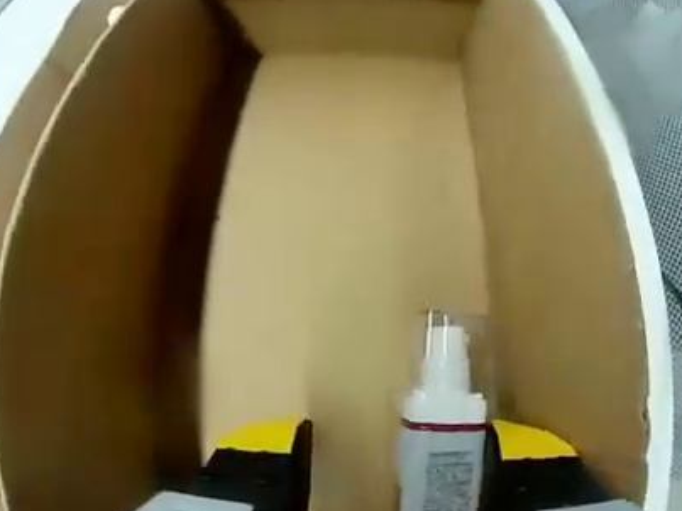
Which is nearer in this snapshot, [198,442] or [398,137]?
[198,442]

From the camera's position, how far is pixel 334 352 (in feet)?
0.450

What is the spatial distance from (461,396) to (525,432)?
0.077ft

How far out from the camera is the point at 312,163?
0.166 meters

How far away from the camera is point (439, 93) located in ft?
0.591

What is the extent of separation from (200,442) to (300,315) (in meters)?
0.071

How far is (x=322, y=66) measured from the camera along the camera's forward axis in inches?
7.48

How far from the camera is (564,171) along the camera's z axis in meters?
0.086

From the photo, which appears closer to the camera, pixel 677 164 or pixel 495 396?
pixel 495 396

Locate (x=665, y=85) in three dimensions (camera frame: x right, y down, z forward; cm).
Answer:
(24.8, -14.0, 16.8)

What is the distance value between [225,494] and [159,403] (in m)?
0.085

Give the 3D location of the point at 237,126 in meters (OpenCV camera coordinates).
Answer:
(-0.057, -0.068, 0.176)

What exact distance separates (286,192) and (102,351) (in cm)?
10.4

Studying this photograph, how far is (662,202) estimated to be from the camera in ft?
0.591

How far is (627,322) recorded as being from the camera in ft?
0.192

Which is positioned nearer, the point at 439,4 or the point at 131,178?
the point at 131,178

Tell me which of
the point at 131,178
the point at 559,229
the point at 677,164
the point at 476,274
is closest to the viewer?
the point at 559,229

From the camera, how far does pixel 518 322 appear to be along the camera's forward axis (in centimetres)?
11.6

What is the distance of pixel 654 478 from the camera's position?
0.041 m

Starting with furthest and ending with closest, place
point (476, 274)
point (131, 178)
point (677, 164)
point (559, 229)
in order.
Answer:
point (677, 164) → point (476, 274) → point (131, 178) → point (559, 229)

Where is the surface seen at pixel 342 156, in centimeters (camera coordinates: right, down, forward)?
(0.0, -4.7, 16.6)

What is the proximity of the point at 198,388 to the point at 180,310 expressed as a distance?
34 mm

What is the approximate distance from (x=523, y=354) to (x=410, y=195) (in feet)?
0.280
